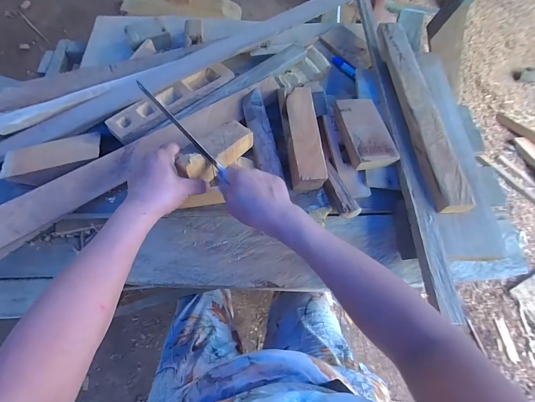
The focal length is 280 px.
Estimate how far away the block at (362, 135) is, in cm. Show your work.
Edge pixels: (350, 99), (378, 167)
Real span: about 13.3 cm
Span in pixels = sqrt((378 - 350)^2 + (167 - 99)^2) = 74 px
Distance from the camera = focal length * real span / span in pixels = 280 * 13.3 / 74 = 50.3 cm
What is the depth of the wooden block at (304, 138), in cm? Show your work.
Edge pixels: (296, 87), (311, 190)
Real span: about 17.3 cm
Span in pixels = sqrt((311 - 296)^2 + (190 - 87)^2) = 104 px
Distance from the camera = focal length * real span / span in pixels = 280 * 17.3 / 104 = 46.6 cm
